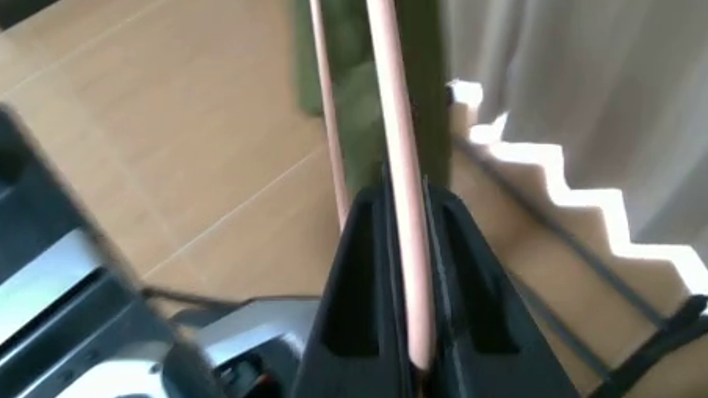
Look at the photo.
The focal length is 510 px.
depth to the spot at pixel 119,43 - 150.4 centimetres.
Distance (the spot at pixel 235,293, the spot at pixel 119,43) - 87.0 centimetres.
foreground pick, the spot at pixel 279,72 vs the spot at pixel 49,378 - The spot at pixel 49,378.
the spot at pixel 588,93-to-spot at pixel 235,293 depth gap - 23.5 centimetres.
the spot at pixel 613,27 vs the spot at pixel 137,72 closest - The spot at pixel 613,27.
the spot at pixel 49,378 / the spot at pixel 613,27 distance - 84.0 centimetres.
